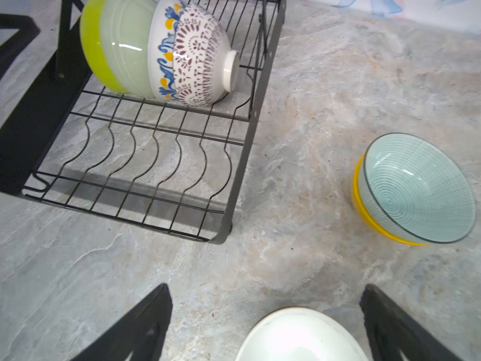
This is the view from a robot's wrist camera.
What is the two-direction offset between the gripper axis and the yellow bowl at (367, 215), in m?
0.103 m to the right; 0.039 m down.
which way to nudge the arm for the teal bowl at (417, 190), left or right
Right.
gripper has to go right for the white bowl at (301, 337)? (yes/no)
Yes.
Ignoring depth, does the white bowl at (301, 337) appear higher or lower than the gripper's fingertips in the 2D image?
Lower.
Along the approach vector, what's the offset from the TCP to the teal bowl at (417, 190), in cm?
Roughly 15.4 cm.
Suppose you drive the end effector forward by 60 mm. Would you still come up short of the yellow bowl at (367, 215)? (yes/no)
Yes.
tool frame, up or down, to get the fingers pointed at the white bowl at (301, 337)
Down.
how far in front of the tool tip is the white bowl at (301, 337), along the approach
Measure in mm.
Roughly 54 mm.
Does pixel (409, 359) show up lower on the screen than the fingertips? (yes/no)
Yes.
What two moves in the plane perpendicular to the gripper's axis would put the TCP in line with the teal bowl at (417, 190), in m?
0.180 m to the right; 0.032 m down.
